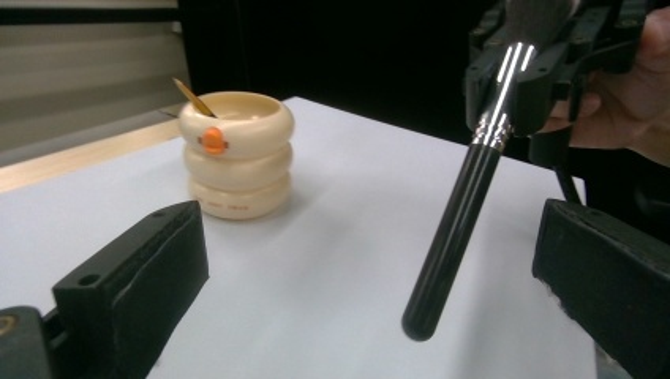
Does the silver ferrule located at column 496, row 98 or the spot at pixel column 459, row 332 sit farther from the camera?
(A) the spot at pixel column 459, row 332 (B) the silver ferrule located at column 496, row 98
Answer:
A
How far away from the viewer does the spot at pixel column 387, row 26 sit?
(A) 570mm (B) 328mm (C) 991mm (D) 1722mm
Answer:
C
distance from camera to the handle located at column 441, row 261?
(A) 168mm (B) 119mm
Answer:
B
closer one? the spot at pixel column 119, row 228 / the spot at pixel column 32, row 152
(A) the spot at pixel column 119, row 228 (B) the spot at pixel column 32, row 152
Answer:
A
